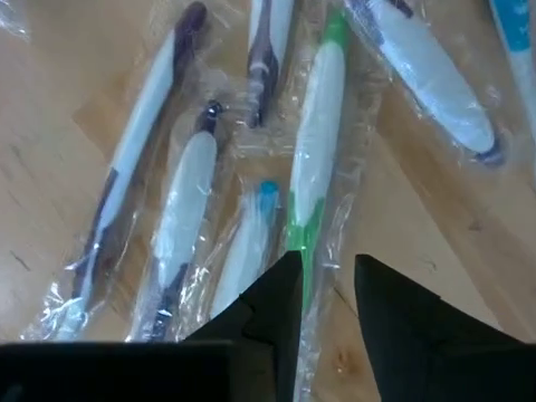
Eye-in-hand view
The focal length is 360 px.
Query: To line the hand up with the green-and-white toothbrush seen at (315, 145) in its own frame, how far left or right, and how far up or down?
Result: 0.4cm to the left, then 3.2cm up
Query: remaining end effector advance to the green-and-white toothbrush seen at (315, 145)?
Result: 2.4cm
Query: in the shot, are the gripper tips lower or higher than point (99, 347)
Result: higher
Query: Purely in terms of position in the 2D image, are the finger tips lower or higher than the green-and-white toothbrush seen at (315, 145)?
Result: lower
